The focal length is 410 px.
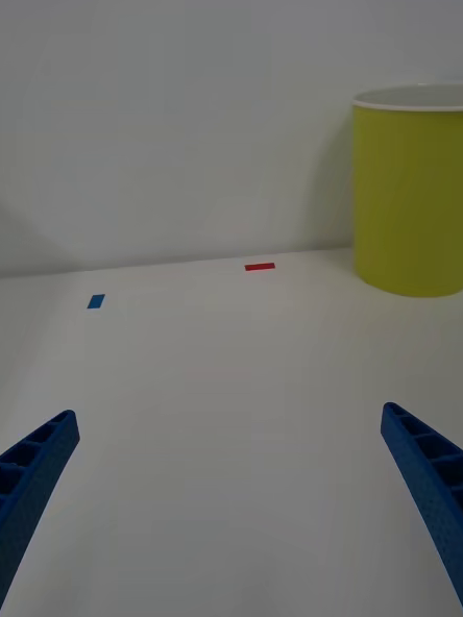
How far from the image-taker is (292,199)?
626 mm

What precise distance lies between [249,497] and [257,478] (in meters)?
0.02

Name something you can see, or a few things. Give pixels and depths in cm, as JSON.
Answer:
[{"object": "light green bin", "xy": [422, 190], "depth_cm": 43.2}]

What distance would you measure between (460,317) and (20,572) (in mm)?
484

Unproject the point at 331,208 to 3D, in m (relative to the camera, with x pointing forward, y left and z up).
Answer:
(0.637, -0.156, 0.156)

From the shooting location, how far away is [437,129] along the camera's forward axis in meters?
0.39

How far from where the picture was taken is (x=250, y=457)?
0.34m

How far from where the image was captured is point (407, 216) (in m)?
0.46

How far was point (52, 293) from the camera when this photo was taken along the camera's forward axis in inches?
23.75

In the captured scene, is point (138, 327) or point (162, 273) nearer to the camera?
point (138, 327)

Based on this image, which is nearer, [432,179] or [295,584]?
[295,584]

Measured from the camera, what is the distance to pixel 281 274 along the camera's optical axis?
1.980ft

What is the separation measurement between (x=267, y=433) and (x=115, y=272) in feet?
1.32

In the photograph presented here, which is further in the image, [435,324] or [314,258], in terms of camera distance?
[314,258]

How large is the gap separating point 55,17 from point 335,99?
369mm

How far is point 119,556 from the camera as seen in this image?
0.28 metres

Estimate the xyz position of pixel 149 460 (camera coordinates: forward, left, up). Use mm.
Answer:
(341, 68, -126)

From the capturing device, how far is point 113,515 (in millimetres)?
301
